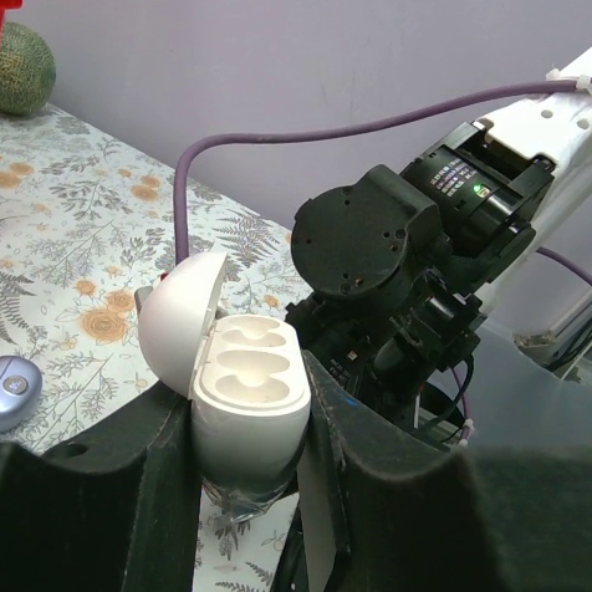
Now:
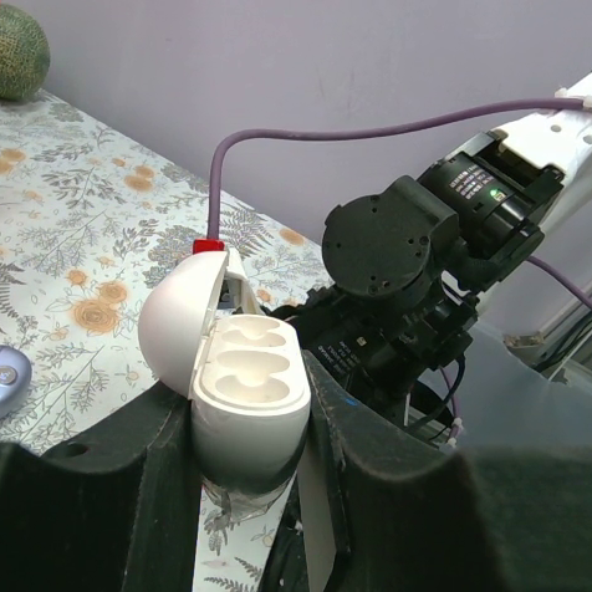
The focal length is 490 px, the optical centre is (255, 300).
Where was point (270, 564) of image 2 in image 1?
[281, 568]
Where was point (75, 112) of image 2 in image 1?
[81, 125]
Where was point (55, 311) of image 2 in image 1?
[64, 321]
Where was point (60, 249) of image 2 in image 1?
[68, 260]
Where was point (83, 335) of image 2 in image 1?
[93, 344]
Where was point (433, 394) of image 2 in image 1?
[443, 396]
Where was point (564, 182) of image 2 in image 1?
moved
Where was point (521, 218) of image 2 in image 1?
moved
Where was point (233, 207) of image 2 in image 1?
[238, 213]
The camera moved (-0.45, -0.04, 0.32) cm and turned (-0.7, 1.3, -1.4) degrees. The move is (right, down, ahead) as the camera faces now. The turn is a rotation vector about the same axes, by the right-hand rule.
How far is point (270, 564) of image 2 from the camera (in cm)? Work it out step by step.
Match in image 1: (281, 568)
Lens distortion: small
Without the rotation = (281, 568) rotated by (0.7, -1.3, 1.4) degrees = (263, 560)
Shift in x = 263 - 270 = -7 px, too small to triangulate
Depth: about 35.0 cm
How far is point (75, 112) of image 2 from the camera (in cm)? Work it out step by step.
Match in image 1: (81, 125)
Lens distortion: small
Without the rotation = (81, 125) rotated by (0.7, -1.3, 1.4) degrees = (72, 112)
Shift in x = 72 - 75 = -3 px, too small to triangulate
Depth: about 77.5 cm
